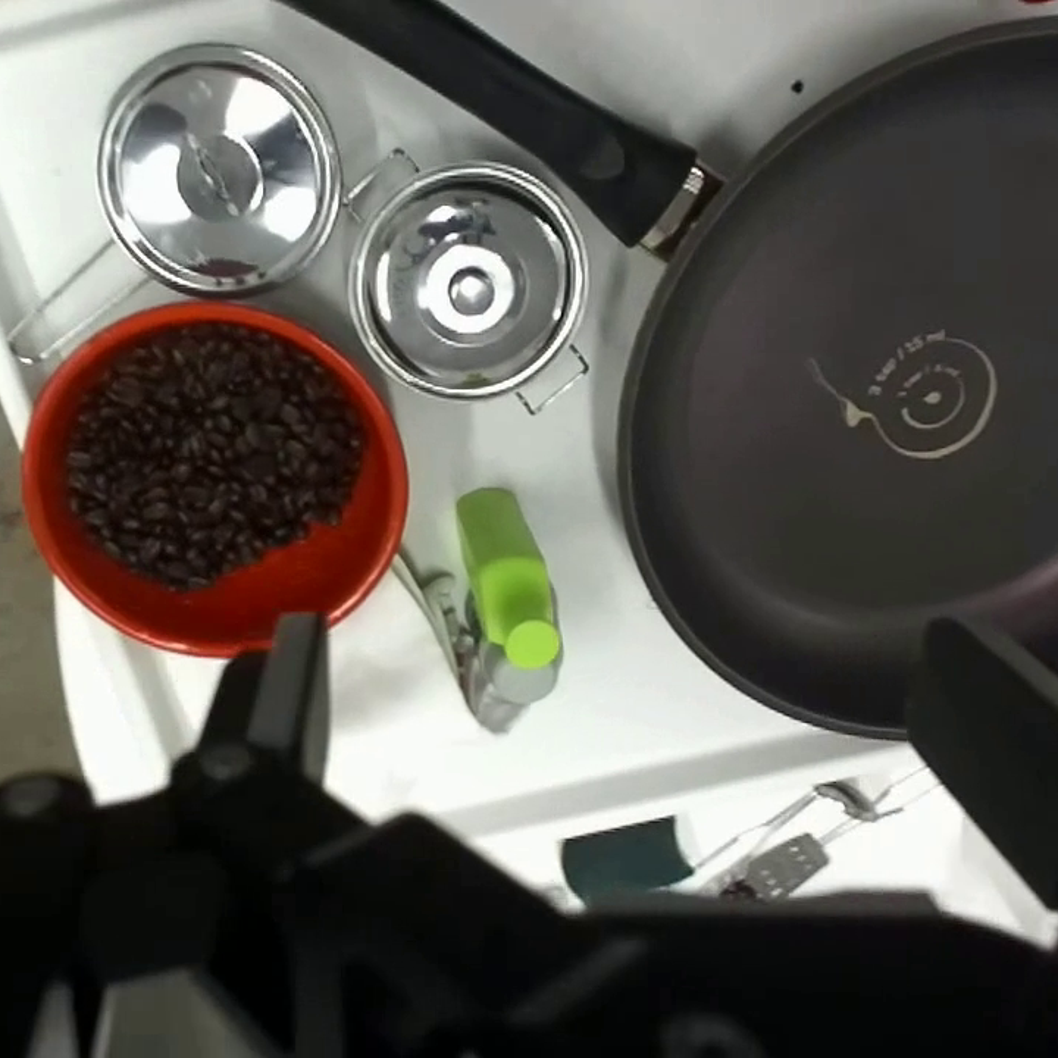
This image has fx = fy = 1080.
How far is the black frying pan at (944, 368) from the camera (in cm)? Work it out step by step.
Real size ≈ 27.2 cm
Opposite edges: (806, 719), (822, 103)
Size in pixels = √((822 - 806)² + (719 - 103)²) = 616 px
Distance = focal length × real size / size in pixels = 1080 × 27.2 / 616 = 47.7 cm
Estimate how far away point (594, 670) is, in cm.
56.6
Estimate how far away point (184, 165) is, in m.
0.436
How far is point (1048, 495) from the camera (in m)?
0.527
